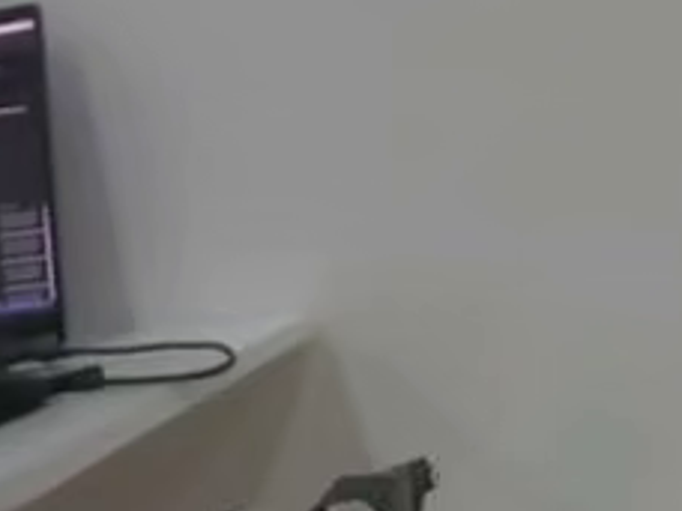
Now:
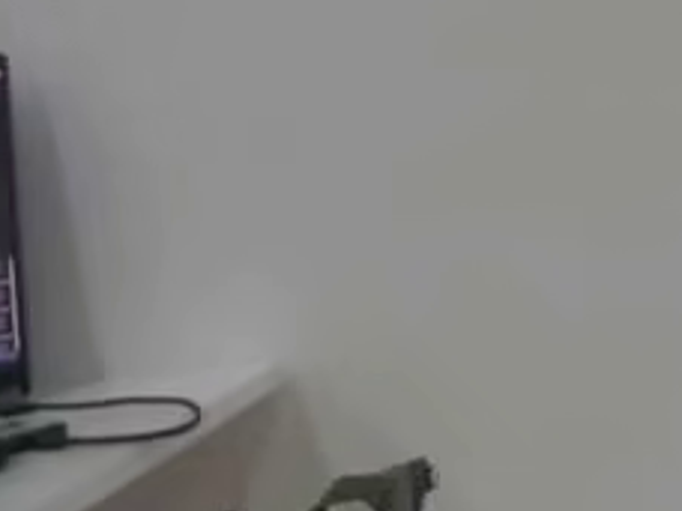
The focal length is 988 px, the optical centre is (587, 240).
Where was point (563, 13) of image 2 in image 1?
out of view
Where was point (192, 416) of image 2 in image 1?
[227, 359]
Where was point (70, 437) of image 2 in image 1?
[107, 378]
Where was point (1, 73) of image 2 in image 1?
[34, 23]
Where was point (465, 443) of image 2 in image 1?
[494, 394]
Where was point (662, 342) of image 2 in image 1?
out of view
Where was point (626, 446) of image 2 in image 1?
[655, 398]
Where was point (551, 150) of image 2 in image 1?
[582, 101]
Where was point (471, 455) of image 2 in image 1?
[500, 406]
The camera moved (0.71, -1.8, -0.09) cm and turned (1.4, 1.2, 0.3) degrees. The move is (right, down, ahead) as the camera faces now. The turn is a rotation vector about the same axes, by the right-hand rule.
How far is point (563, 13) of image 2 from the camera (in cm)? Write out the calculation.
Match in image 1: out of view, so can't triangulate
Estimated depth: about 67.9 cm
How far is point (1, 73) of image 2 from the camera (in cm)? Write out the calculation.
Match in image 1: (34, 23)
Lens distortion: too large to triangulate
Estimated depth: about 69.9 cm
